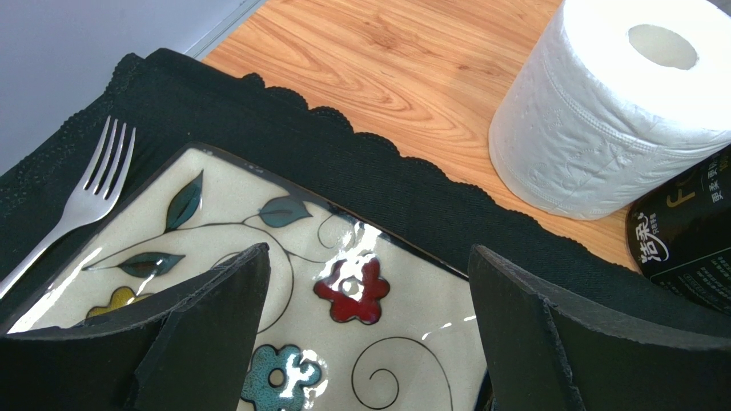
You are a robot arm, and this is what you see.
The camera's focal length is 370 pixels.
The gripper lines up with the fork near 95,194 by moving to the left.
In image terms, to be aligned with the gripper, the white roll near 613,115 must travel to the left.
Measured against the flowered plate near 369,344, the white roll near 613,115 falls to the right in the image.
